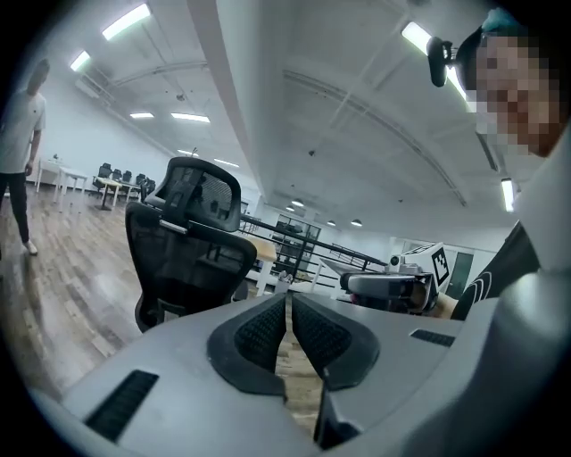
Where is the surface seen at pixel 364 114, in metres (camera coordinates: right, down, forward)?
(1.315, -1.936, 1.694)

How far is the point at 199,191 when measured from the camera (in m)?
0.350

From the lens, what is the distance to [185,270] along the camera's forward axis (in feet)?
1.314

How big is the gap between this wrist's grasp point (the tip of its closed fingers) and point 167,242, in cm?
46.5

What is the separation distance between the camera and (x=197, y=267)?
15.95 inches

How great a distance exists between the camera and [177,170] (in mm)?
349

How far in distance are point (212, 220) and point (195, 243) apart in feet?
0.307

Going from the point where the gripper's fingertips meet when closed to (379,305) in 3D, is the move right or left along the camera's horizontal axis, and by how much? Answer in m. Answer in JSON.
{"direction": "right", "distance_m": 0.130}

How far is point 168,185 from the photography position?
356 millimetres

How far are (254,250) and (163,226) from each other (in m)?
0.295

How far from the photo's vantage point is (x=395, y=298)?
0.142 metres

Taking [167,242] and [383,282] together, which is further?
[167,242]

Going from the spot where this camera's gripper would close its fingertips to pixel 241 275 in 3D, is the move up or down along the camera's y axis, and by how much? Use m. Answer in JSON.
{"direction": "down", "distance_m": 0.117}

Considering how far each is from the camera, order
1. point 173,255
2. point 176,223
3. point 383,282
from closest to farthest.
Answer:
point 383,282
point 176,223
point 173,255

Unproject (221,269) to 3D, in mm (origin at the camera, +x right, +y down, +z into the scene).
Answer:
(-224, 141, 425)

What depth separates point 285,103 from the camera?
2.170 m

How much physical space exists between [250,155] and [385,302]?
109.88 inches

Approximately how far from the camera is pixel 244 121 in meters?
1.408

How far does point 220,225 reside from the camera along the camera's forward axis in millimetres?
390

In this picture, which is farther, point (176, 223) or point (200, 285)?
point (200, 285)

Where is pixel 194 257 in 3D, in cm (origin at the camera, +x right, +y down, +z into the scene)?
(-30.7, 9.8, 39.2)

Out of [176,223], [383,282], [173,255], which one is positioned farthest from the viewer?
[173,255]

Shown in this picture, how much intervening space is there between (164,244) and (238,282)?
292 millimetres

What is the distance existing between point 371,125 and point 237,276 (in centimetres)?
317.1

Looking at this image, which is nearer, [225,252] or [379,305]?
[379,305]

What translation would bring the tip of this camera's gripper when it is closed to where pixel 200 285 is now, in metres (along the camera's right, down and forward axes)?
(-0.331, 0.159, 0.319)

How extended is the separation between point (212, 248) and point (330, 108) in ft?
9.890
